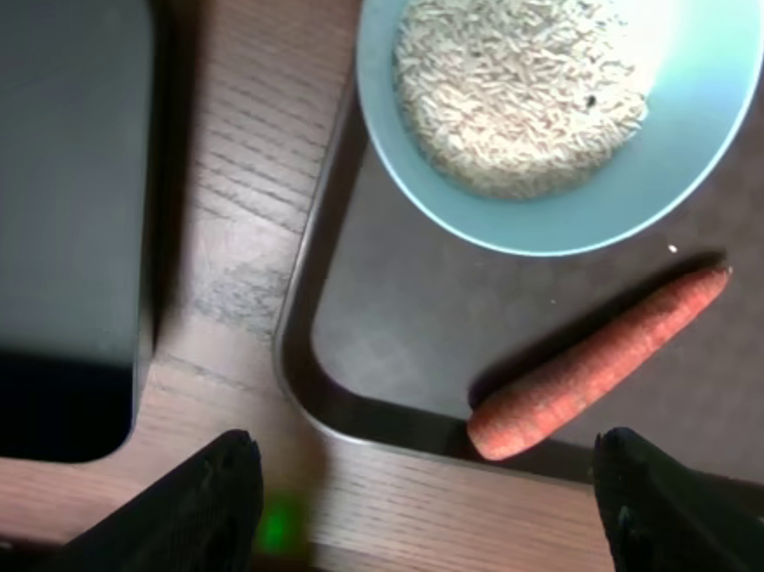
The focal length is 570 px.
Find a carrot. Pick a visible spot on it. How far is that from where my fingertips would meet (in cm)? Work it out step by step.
Where the fingertips would meet: pixel (417, 459), depth ≈ 9.5 cm
Carrot: pixel (529, 408), depth ≈ 24.1 cm
Forward = object depth - fingertip depth = 24.1 - 9.5 = 14.6 cm
Right of the fingertips ≈ 4.6 cm
Down from the fingertips ≈ 3.0 cm
Total distance = √(forward² + right² + down²) = √(14.6² + 4.6² + 3.0²) = 15.6 cm
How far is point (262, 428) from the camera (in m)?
0.267
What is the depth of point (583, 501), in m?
0.304
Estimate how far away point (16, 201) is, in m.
0.212
